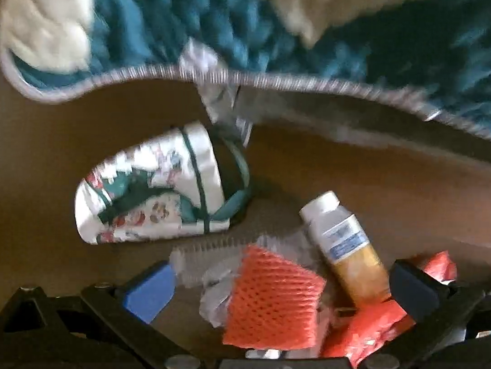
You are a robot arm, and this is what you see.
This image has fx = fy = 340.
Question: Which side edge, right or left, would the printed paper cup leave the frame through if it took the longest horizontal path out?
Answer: right

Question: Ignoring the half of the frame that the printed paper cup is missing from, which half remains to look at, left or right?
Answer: left

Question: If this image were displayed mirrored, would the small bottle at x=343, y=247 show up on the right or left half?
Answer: left

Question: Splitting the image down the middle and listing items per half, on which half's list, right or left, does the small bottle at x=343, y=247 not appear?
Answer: left

